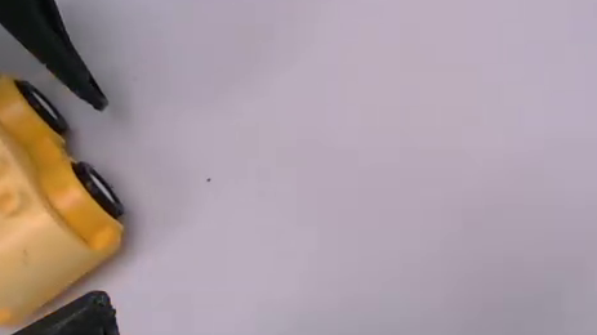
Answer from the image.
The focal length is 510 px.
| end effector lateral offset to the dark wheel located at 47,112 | Left 13.4 cm. |
